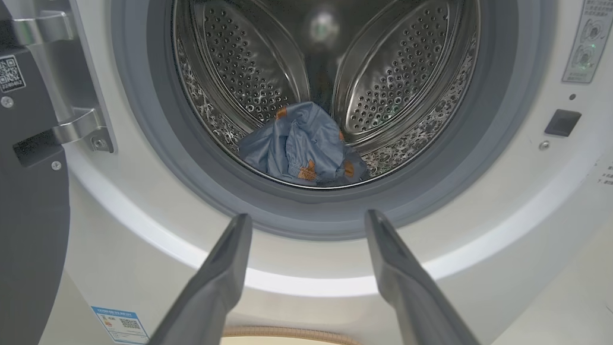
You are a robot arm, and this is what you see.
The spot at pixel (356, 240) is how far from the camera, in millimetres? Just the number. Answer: 344
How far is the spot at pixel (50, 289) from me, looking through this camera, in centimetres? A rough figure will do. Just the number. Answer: 22
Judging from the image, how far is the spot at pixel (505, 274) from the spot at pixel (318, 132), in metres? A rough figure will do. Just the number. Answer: 0.28
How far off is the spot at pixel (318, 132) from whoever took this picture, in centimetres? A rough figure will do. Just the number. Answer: 41
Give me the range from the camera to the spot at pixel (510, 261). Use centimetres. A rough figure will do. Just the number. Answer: 32
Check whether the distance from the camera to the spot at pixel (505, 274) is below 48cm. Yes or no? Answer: yes
